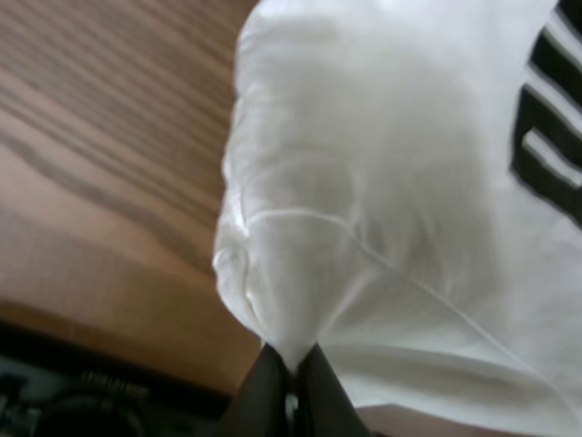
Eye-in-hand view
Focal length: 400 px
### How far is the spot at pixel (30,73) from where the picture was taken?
Roughly 18.9 centimeters

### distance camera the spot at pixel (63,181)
Roughly 21.4 centimeters

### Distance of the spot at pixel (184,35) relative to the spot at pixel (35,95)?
Roughly 8.0 centimeters

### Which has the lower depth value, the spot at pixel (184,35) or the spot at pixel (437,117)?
The spot at pixel (184,35)

